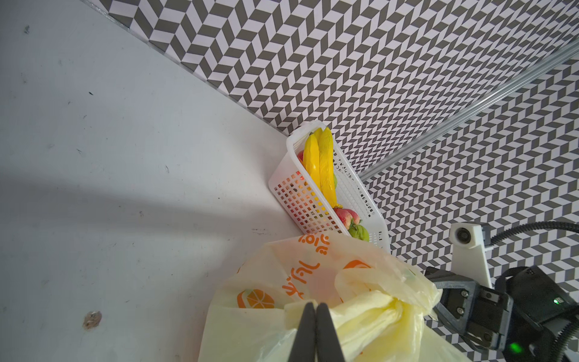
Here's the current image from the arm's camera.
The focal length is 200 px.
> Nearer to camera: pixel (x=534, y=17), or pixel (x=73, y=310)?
Pixel (x=73, y=310)
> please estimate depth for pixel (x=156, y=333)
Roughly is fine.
Roughly 0.19 meters
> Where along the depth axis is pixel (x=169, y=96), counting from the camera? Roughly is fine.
Roughly 0.33 meters
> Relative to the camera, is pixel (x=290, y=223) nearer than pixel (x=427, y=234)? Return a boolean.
True
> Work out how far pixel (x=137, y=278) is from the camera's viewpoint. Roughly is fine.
Roughly 0.20 meters
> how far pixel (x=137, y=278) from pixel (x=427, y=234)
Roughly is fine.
Roughly 0.84 meters
